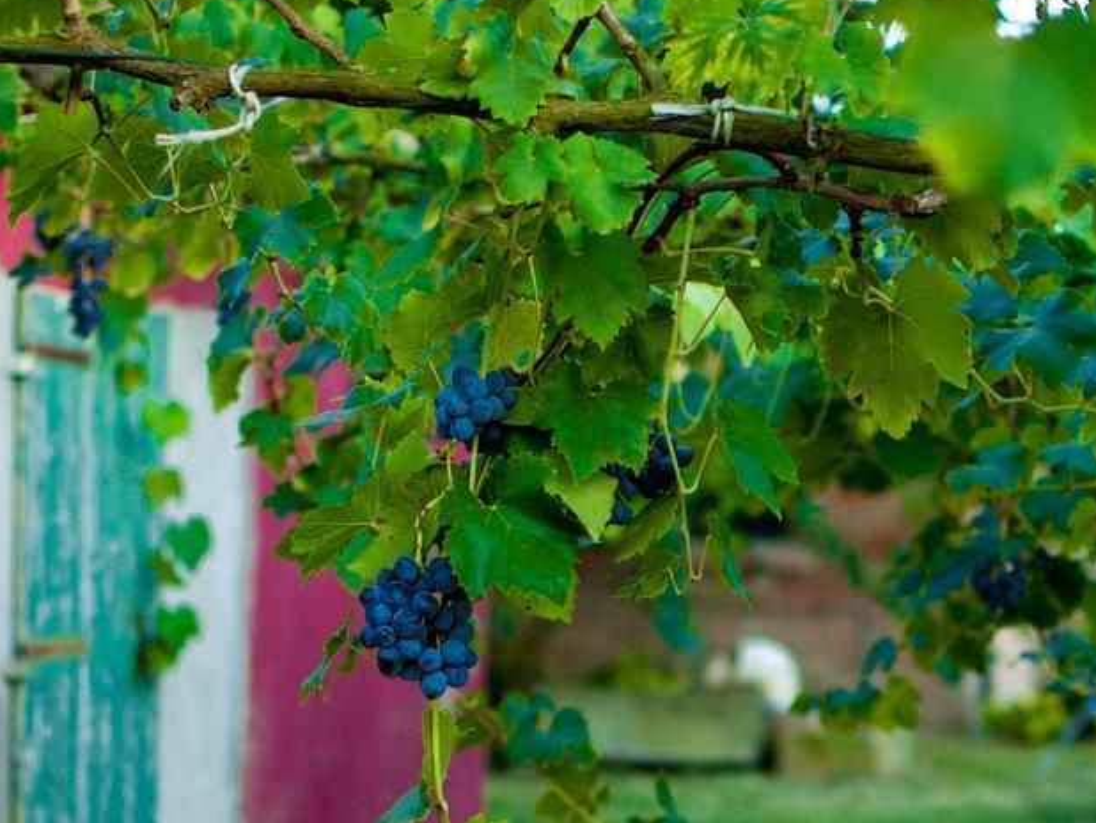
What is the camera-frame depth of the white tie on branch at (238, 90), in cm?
169.2
